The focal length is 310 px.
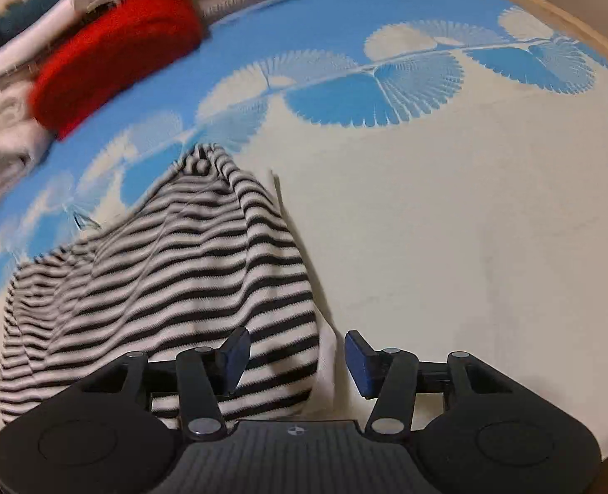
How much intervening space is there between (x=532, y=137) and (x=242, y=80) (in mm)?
469

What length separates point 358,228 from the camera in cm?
27.6

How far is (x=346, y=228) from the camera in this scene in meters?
0.280

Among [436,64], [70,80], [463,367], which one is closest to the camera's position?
[463,367]

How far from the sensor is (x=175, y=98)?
55.7cm

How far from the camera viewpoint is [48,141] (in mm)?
726

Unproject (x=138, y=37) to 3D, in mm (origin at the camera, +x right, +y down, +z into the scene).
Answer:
(-426, -558, 588)

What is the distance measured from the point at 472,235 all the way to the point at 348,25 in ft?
1.708

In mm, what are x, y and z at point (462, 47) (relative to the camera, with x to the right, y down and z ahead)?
(258, -329, 380)

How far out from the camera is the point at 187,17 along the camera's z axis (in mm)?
634

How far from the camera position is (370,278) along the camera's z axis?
250 millimetres

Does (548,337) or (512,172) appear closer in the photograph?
(548,337)

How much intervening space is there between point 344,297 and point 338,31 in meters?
0.535

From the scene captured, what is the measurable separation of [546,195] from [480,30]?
1.302 feet

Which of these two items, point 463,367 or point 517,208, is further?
point 517,208

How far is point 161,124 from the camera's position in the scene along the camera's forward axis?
51.4cm

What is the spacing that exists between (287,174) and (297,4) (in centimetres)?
68.3

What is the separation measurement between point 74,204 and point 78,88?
1.469ft

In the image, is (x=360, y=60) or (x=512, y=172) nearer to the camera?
(x=512, y=172)

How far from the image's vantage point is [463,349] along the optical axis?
0.199 metres

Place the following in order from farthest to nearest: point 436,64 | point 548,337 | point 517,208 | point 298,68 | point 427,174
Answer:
point 298,68 → point 436,64 → point 427,174 → point 517,208 → point 548,337

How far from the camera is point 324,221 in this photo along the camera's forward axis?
291 mm

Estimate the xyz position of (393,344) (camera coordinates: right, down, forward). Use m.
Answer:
(0.068, 0.073, 0.218)
